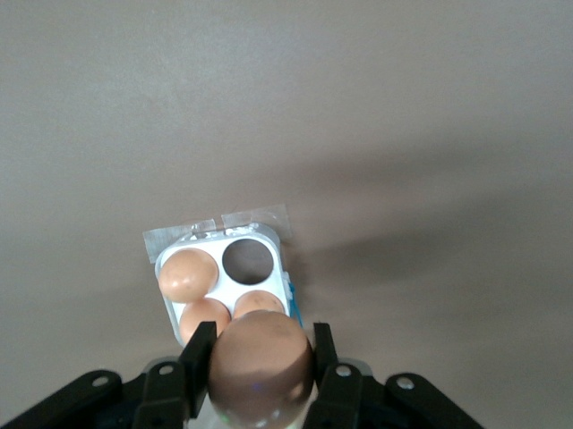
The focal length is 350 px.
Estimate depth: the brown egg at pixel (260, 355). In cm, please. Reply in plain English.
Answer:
The estimated depth of the brown egg at pixel (260, 355) from the camera is 13.2 centimetres.
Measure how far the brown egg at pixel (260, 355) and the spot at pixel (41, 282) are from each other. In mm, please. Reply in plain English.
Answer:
Straight-line distance, the brown egg at pixel (260, 355) to the spot at pixel (41, 282): 299 millimetres.
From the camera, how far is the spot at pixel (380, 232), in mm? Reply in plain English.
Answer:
In camera coordinates, the spot at pixel (380, 232) has a depth of 299 millimetres.
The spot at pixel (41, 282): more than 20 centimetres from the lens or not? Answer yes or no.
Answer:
yes
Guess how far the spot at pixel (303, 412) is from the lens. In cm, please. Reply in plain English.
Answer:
The distance between the lens and the spot at pixel (303, 412) is 14.1 centimetres.
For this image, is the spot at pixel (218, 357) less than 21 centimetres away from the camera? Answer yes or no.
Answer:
yes
